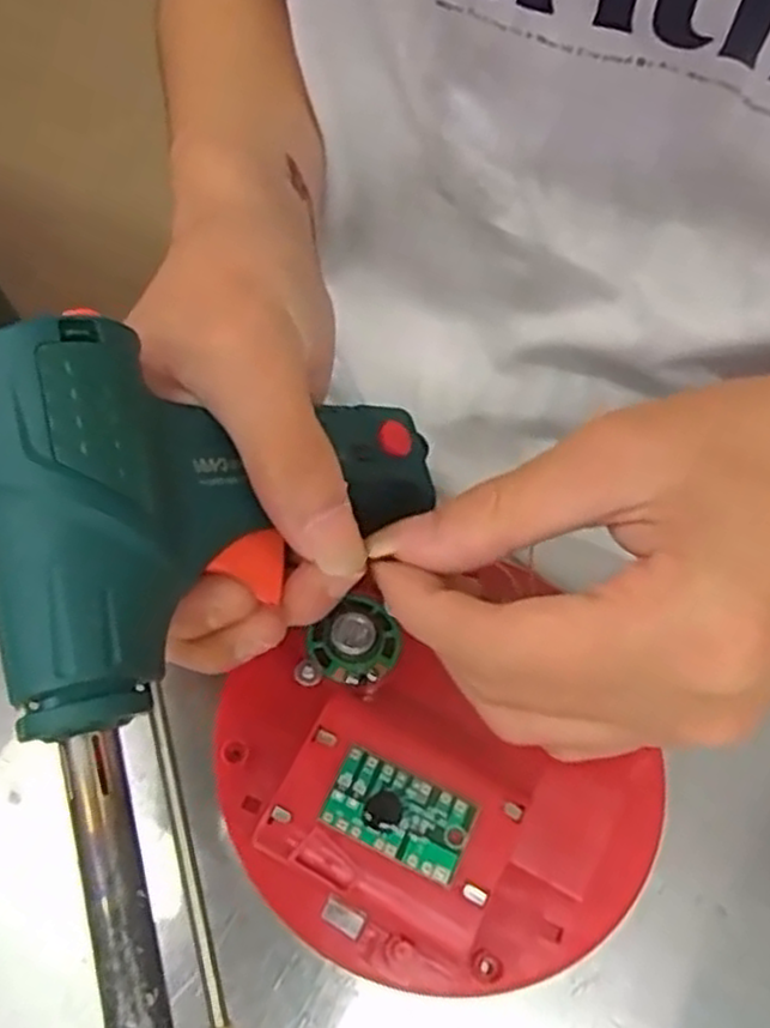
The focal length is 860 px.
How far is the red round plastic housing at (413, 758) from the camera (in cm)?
24.0
